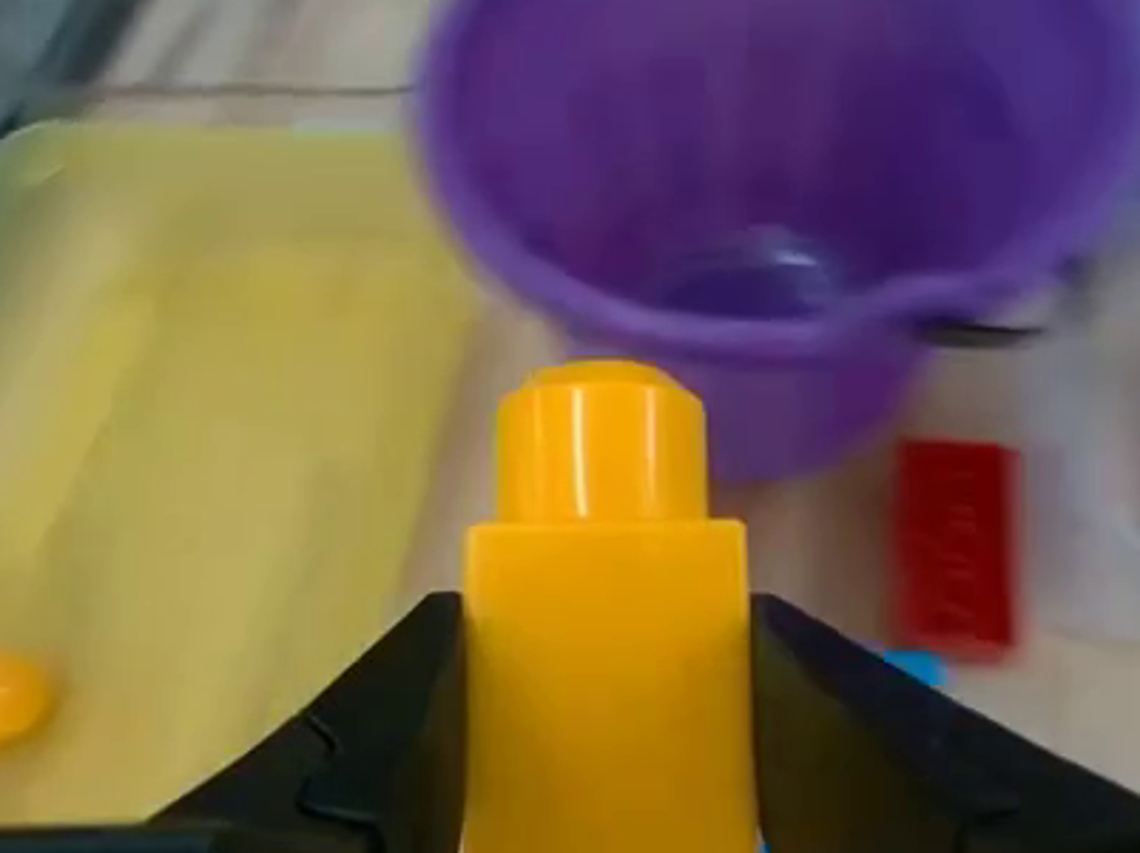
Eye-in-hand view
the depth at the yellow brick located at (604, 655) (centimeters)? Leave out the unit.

9.9

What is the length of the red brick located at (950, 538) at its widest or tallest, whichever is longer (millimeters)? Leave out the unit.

66

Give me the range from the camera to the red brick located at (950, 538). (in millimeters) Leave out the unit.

270

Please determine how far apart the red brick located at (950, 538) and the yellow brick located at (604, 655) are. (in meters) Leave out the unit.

0.208

